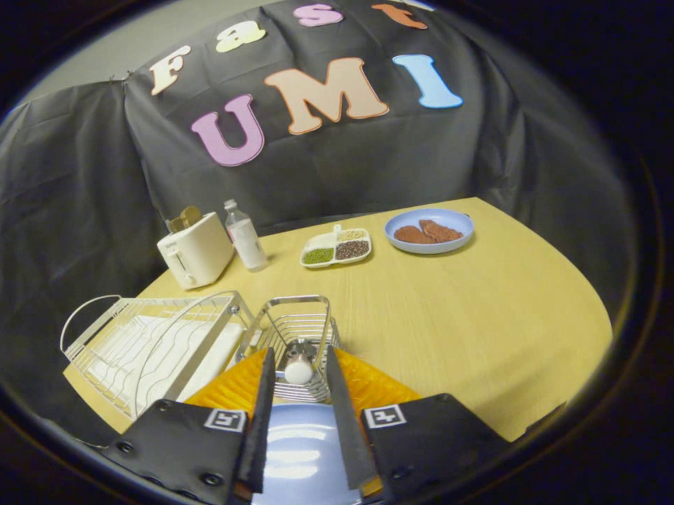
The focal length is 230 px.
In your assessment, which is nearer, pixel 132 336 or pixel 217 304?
pixel 217 304

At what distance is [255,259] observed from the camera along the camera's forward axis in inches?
20.24

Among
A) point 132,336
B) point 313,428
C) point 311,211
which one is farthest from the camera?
point 311,211

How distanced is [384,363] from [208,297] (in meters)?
0.259

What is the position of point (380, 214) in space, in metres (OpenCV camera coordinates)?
(0.131, -0.129, 0.663)

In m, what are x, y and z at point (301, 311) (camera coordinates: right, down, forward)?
(-0.056, 0.111, 0.359)

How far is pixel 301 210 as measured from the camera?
844 millimetres

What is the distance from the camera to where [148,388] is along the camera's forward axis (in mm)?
200

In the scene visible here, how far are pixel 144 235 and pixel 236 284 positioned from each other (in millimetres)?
771

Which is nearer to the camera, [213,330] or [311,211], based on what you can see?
[213,330]

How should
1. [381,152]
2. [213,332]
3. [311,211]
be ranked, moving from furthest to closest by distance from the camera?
[311,211] → [381,152] → [213,332]

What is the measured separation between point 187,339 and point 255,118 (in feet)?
2.755

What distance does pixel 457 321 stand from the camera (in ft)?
0.860

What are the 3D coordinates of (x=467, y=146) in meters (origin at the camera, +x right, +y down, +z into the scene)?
(0.466, -0.414, 0.610)

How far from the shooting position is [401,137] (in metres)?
0.657

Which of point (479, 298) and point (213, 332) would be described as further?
point (479, 298)

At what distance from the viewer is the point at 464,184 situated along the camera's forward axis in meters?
0.678

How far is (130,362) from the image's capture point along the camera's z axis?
0.846 feet

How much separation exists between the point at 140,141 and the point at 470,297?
4.799 ft

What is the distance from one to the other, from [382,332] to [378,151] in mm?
658

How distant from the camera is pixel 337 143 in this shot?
2.309ft

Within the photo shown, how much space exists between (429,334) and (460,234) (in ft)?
0.872

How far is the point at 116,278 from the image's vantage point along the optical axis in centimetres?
64.5
